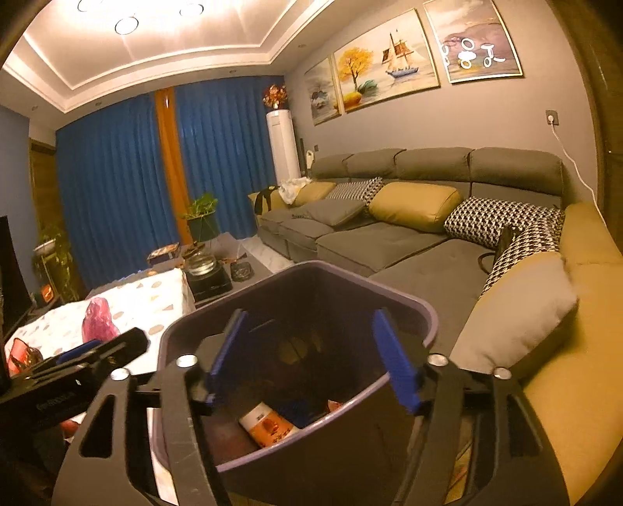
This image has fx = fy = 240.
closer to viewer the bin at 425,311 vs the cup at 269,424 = The bin.
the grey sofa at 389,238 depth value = 130 centimeters.
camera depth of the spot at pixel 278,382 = 32 centimeters.
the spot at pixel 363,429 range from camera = 12 centimeters.
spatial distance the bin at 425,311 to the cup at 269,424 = 27 centimeters.
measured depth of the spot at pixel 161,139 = 242 centimeters.
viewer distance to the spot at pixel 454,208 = 117 centimeters.
